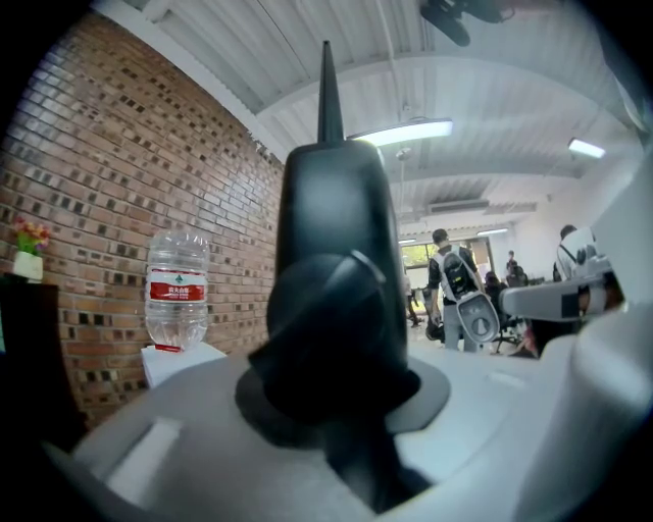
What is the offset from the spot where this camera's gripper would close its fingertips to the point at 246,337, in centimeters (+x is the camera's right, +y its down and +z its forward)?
(-53.2, 44.7, 73.0)

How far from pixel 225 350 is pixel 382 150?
7.649 feet

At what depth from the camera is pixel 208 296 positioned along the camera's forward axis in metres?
0.667

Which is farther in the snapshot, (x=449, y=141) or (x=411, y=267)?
(x=411, y=267)

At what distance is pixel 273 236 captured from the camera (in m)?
1.195

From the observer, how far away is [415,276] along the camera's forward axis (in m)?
3.855

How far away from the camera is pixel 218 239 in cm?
75.9

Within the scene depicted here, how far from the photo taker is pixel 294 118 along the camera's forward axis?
3.784 feet

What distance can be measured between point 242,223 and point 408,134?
4.803 ft

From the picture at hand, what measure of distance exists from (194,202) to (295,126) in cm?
126.4

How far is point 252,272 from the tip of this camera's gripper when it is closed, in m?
1.005

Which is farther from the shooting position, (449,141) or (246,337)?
(449,141)

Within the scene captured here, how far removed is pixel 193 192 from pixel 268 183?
65.8cm

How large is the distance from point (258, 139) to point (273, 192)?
1.613 feet

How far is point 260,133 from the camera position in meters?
1.059

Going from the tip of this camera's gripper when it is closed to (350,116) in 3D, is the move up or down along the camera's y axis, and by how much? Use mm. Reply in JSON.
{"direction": "up", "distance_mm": 1418}

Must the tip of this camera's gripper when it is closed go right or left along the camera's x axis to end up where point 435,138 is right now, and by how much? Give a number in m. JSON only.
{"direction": "right", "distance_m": 1.174}

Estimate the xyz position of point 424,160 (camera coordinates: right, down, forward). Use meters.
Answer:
(1.231, -1.274, 1.597)

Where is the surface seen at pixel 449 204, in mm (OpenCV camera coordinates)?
(2072, -945, 2182)

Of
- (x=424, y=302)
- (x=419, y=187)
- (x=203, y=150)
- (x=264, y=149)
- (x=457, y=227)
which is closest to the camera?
(x=203, y=150)

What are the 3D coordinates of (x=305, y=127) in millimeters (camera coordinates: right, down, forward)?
(-241, -1327, 1267)

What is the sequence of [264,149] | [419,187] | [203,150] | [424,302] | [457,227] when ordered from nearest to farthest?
[203,150] → [264,149] → [424,302] → [419,187] → [457,227]

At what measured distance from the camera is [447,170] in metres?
1.576

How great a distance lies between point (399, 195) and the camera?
231.6 cm

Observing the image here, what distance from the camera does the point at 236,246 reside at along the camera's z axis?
2.842ft

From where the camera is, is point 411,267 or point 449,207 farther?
point 411,267

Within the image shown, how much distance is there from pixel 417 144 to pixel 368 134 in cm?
82.8
